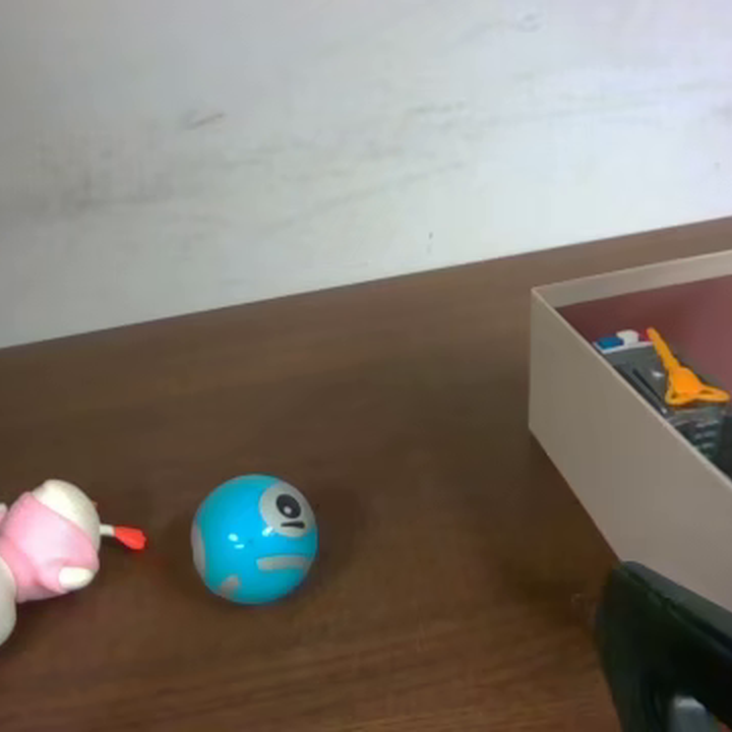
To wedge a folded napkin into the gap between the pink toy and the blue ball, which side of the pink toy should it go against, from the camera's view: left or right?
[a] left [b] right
[b] right
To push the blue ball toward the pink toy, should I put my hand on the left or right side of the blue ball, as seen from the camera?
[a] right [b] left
[a] right
